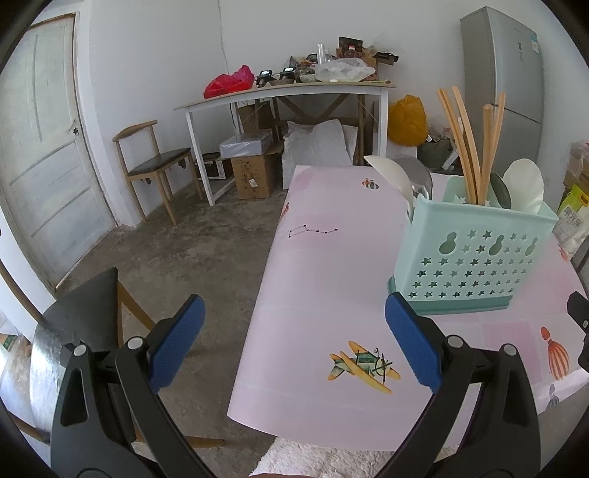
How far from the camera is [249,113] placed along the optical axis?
171.0 centimetres

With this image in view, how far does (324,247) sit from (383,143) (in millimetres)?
827

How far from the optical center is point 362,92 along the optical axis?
2.691 feet

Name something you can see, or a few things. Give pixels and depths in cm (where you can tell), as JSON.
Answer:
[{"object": "white door", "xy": [44, 140]}, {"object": "wooden chair", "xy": [151, 162], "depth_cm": 128.6}]

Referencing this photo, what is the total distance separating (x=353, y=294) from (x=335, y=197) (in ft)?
0.816

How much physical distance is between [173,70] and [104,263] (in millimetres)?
1660

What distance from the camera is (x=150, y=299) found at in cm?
85.1

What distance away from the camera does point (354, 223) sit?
38.0 centimetres

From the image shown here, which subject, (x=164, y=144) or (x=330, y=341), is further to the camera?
(x=164, y=144)

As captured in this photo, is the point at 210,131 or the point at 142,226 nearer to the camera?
the point at 142,226

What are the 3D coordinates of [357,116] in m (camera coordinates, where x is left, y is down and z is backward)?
(-0.532, -1.029, -1.728)

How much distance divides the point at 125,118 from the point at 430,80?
2582 millimetres

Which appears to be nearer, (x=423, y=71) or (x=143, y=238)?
(x=143, y=238)

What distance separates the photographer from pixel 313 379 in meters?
0.183

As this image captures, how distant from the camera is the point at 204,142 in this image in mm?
1906

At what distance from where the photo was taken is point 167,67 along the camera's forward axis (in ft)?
4.222

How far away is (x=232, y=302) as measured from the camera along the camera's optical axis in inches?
33.07

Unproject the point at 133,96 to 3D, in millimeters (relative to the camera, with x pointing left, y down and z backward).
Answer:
(1206, -1013, -1103)
